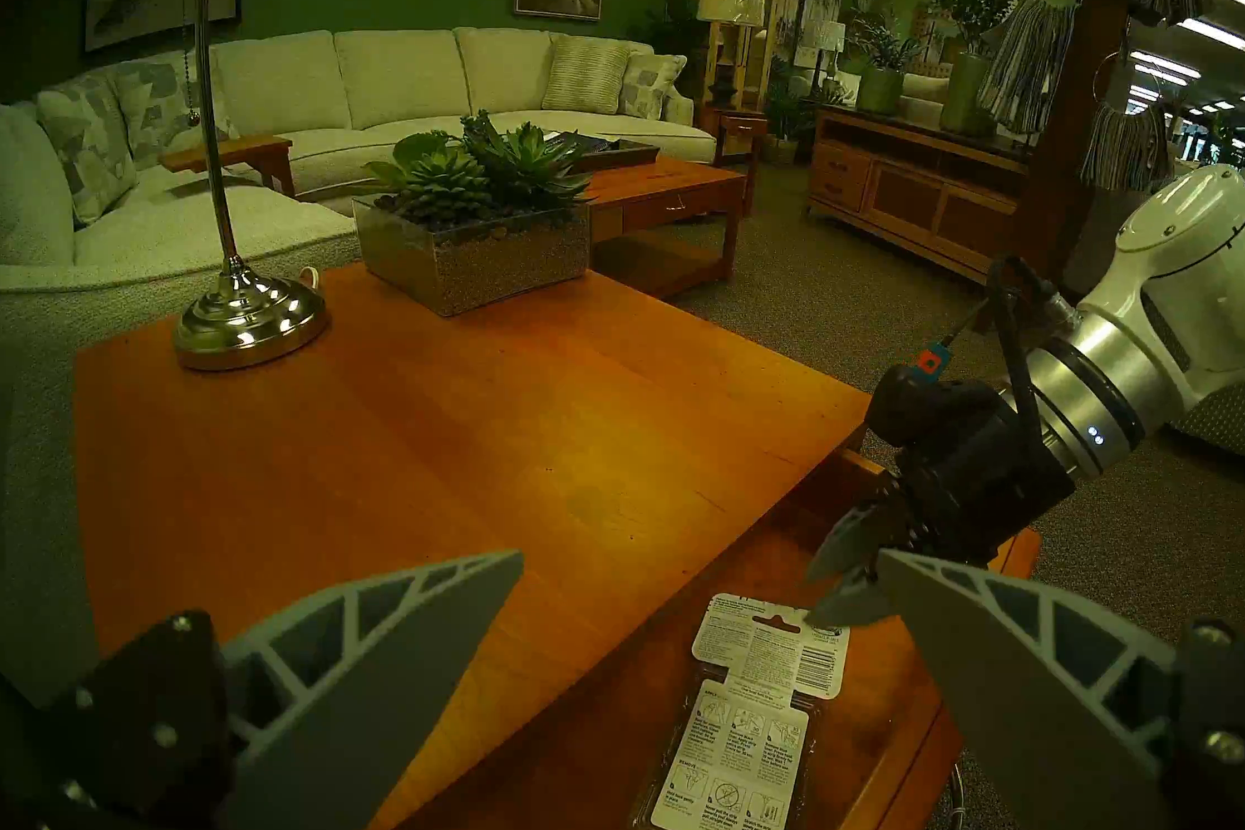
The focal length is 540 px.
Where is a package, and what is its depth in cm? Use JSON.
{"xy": [722, 803], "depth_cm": 27.2}
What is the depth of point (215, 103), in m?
1.747
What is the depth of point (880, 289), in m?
2.481
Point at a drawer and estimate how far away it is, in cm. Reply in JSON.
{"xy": [663, 209], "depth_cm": 178.2}
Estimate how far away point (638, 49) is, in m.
3.010
